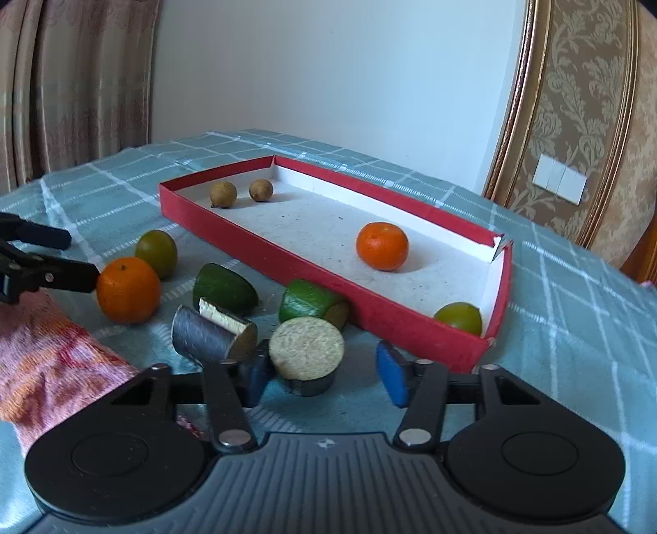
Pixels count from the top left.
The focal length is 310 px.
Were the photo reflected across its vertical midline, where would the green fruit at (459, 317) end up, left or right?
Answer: left
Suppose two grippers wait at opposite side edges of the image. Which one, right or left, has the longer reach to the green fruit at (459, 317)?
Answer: left
